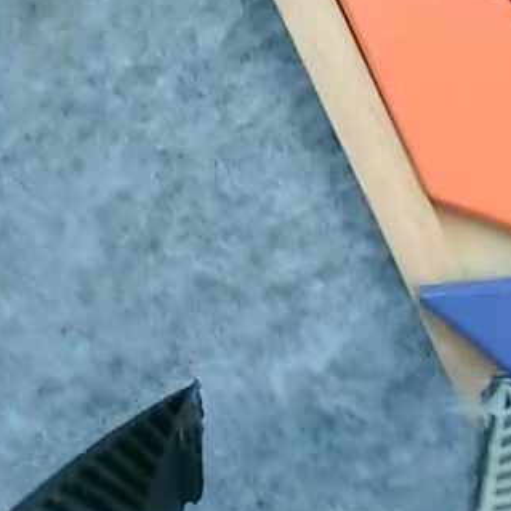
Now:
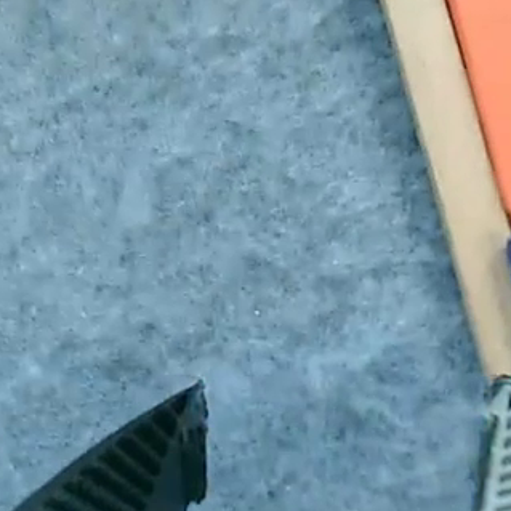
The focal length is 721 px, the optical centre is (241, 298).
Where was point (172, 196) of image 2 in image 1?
[117, 231]
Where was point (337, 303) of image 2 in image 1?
[289, 310]
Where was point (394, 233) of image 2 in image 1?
[332, 233]
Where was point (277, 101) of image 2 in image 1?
[200, 121]
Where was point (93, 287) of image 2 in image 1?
[59, 331]
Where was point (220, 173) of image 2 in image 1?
[158, 201]
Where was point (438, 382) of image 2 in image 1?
[398, 370]
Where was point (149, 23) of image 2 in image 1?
[67, 64]
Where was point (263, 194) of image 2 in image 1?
[203, 215]
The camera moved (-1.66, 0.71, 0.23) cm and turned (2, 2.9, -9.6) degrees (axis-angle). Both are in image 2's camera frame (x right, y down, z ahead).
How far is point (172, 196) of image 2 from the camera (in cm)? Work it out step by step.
In image 1: (117, 231)
Lens distortion: small
Without the rotation = (117, 231) rotated by (-2, -2.9, 9.6) degrees = (91, 233)
Shift in x = 91 − 172 = -81 px
Pixels from centre = 91 − 241 = -150 px
Depth = (focal length × move right − pixels from centre × move ahead) ÷ shift = (721 × (-1.66) − (-150) × 0.23) ÷ (-81) = (-1196.86 − (-34.5)) ÷ (-81) = -1162.36 ÷ (-81) = 14.4 cm
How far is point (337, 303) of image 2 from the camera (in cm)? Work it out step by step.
In image 1: (289, 310)
Lens distortion: small
Without the rotation = (289, 310) rotated by (-2, -2.9, 9.6) degrees = (248, 340)
Shift in x = 248 − 337 = -89 px
Pixels from centre = 248 − 241 = 7 px
Depth = (focal length × move right − pixels from centre × move ahead) ÷ shift = (721 × (-1.66) − 7 × 0.23) ÷ (-89) = (-1196.86 − 1.61) ÷ (-89) = -1198.47 ÷ (-89) = 13.5 cm
